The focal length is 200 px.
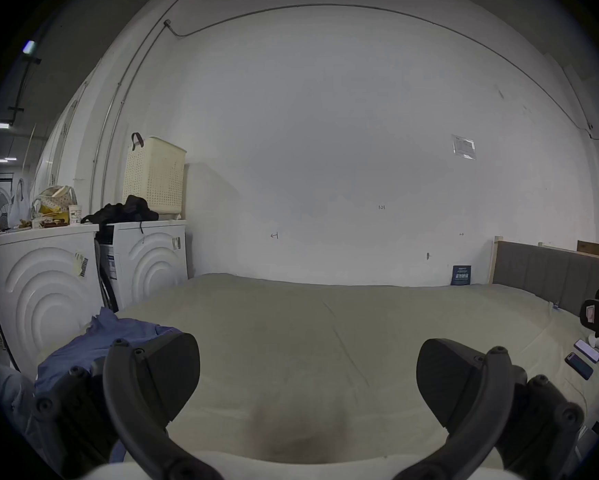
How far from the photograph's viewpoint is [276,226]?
1.177 m

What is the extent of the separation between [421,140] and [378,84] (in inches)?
19.88

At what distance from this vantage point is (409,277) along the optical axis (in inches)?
42.22

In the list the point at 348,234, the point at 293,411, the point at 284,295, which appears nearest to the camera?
the point at 293,411

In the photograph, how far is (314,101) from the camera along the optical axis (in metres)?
1.084

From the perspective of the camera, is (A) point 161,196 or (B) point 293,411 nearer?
(B) point 293,411

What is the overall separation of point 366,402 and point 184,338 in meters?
0.377

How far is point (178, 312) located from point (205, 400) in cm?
43.5

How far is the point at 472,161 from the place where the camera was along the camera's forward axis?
0.939 m

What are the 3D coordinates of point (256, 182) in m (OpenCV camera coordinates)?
(-0.272, -0.362, 1.178)

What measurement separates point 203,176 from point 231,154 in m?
0.262

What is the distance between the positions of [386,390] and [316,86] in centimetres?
157.8

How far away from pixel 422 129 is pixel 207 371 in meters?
1.588

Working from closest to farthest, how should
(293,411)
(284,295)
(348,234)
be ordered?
(293,411) < (284,295) < (348,234)

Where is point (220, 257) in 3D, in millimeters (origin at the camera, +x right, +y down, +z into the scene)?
(-533, 114, 1251)

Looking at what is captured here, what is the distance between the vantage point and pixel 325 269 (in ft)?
3.764

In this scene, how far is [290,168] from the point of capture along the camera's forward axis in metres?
1.139

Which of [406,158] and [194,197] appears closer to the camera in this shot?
[406,158]

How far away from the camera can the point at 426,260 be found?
1.049m

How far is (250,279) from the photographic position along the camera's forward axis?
1.124 metres

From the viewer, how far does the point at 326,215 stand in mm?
1125

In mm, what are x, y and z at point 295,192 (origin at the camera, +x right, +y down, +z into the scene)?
(-26, -285, 1144)

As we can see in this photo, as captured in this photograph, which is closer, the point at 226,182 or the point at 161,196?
the point at 161,196
